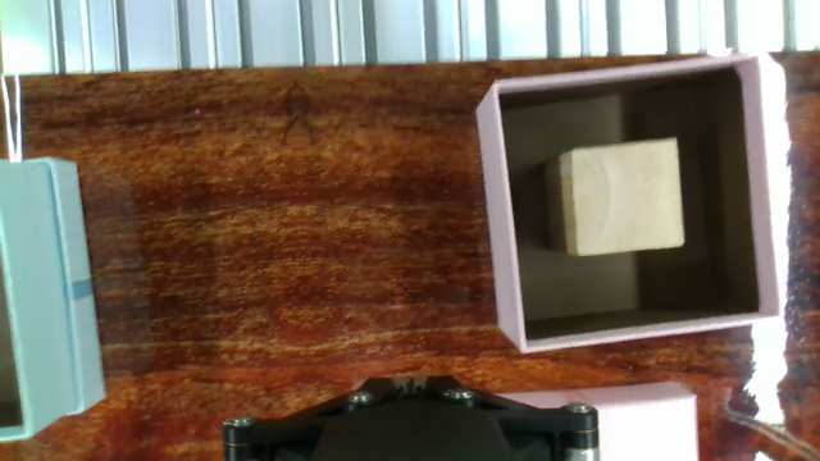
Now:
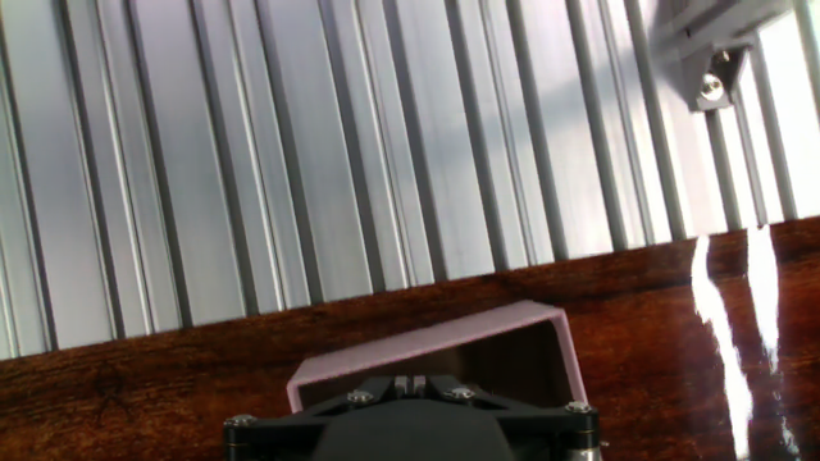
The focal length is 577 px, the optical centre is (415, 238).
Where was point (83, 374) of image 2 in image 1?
[275, 94]
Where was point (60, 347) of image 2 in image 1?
[255, 65]
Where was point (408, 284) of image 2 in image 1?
[580, 53]
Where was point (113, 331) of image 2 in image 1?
[303, 56]
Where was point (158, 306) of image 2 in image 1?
[348, 41]
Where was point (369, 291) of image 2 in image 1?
[543, 54]
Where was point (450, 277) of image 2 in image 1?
[622, 52]
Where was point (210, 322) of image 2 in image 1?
[393, 62]
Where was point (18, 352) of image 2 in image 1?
[217, 64]
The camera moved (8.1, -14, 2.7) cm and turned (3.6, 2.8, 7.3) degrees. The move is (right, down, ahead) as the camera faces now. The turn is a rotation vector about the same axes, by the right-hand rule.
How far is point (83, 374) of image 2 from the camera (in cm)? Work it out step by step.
Match in image 1: (275, 94)
Lens distortion: small
Corrected for the turn = (275, 94) rotated by (-3.6, -2.8, -7.3) degrees = (232, 151)
Parallax in y = 151 - 374 = -223 px
Pixels from centre = 151 - 238 = -87 px
Depth = (focal length * move down - pixels from centre * move ahead) / parallax = (577 * (-14) - (-87) * 2.7) / (-223) = (-8078 - (-234.9)) / (-223) = -7843.1 / (-223) = 35.2 cm
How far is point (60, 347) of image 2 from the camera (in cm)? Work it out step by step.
Match in image 1: (255, 65)
Lens distortion: small
Corrected for the turn = (255, 65) rotated by (-3.6, -2.8, -7.3) degrees = (208, 125)
Parallax in y = 125 - 347 = -222 px
Pixels from centre = 125 - 238 = -113 px
Depth = (focal length * move down - pixels from centre * move ahead) / parallax = (577 * (-14) - (-113) * 2.7) / (-222) = (-8078 - (-305.1)) / (-222) = -7772.9 / (-222) = 35.0 cm
